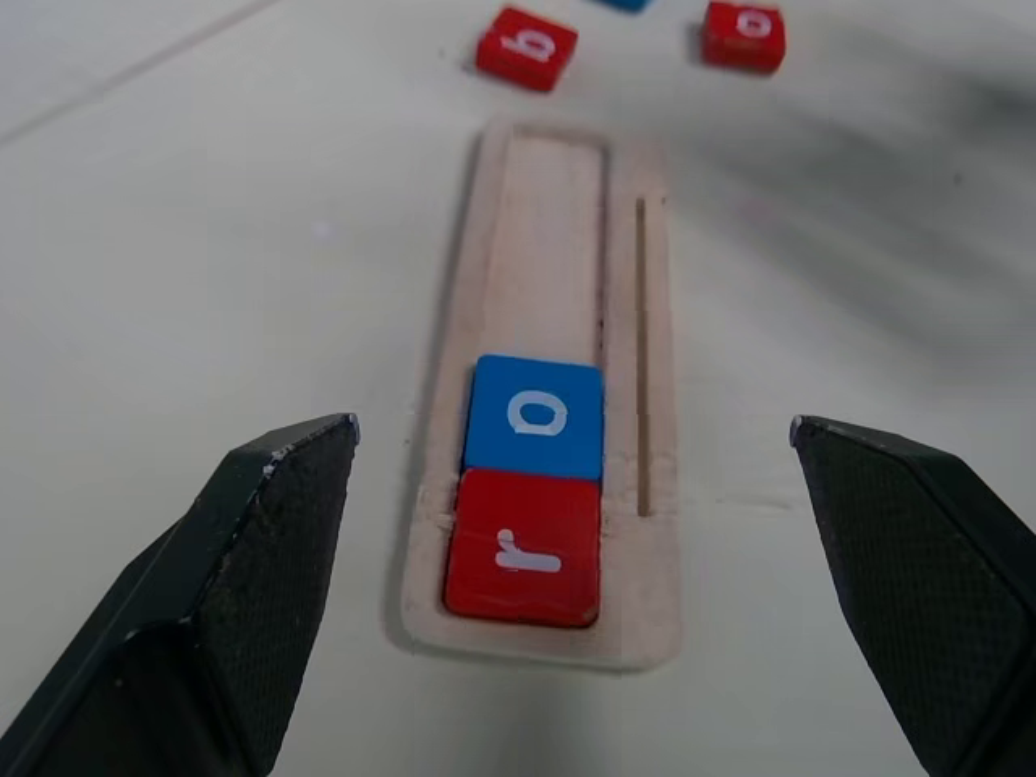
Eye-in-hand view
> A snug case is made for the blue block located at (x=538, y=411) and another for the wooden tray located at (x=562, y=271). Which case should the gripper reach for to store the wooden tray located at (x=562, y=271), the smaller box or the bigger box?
the bigger box
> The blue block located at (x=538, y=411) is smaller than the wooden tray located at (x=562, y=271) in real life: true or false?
true
